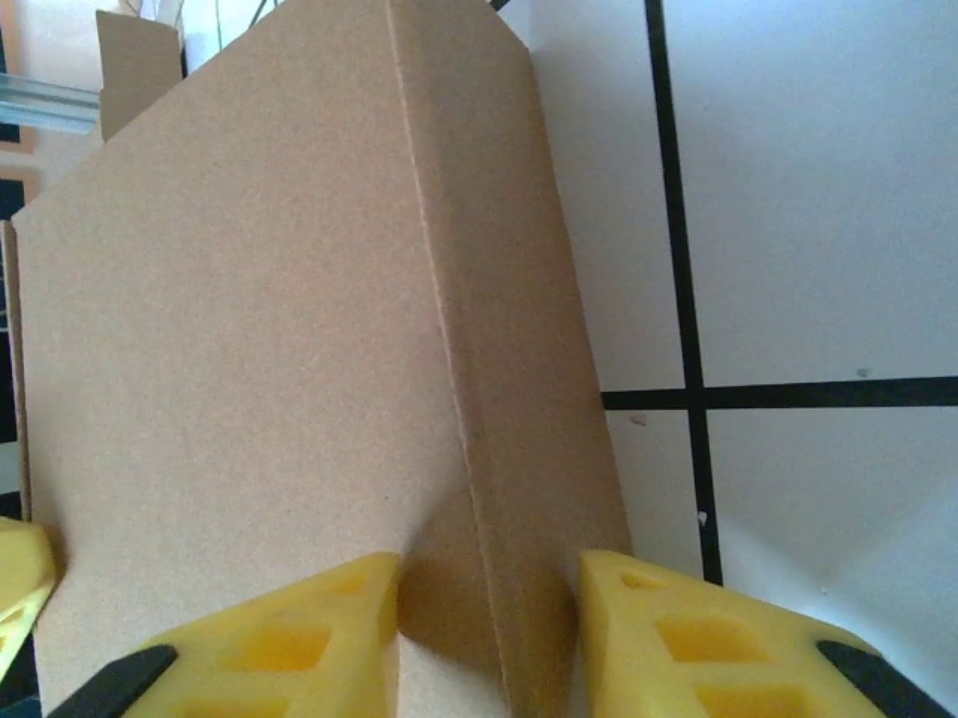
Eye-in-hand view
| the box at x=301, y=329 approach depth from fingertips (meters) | 0.03 |
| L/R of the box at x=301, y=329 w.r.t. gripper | left |
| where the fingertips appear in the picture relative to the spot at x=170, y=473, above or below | below |
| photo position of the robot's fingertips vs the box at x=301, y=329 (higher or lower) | lower |
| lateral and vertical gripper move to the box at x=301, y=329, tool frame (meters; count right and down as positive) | (-0.03, -0.03) |
